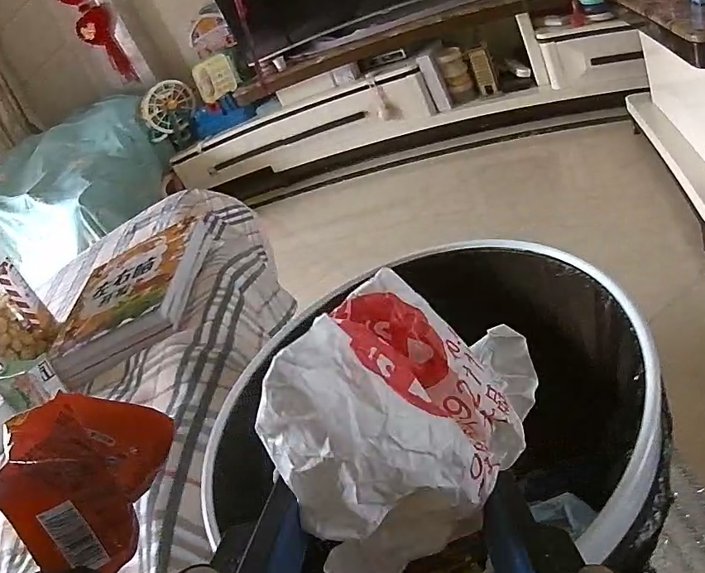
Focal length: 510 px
Between the point at <289, 248> and the trash bin at <651, 437>, the one more in the foreground is the trash bin at <651, 437>.
The point at <218, 254> lies at roughly 488 millimeters from the camera.
Depth-wise, of the point at <131, 287> and the point at <41, 106>, the nearer is the point at <131, 287>.
The 3D distance between the trash bin at <651, 437> and the point at <643, 442> comes to 3 millimeters.
The distance separating the point at <259, 461> and the point at <41, 106> is roughly 2965 millimeters.
